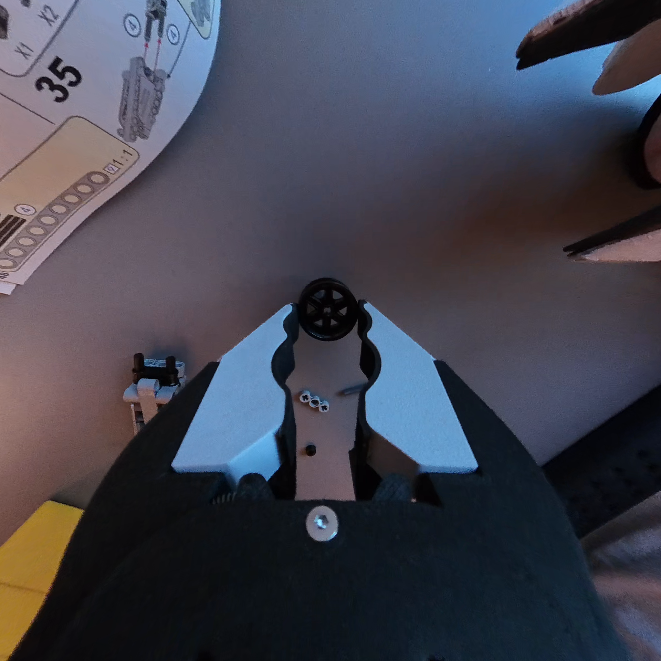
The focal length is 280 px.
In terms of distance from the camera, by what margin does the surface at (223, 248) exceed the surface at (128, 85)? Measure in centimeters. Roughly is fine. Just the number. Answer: 5
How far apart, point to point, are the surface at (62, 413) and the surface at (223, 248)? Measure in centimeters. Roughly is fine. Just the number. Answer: 15
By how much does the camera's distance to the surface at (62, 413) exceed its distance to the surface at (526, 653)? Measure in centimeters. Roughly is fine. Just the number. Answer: 14
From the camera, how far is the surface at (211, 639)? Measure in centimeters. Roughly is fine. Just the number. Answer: 4
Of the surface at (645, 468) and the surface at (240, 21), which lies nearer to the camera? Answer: surface at (240, 21)
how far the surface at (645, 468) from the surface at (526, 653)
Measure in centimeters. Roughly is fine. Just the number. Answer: 32
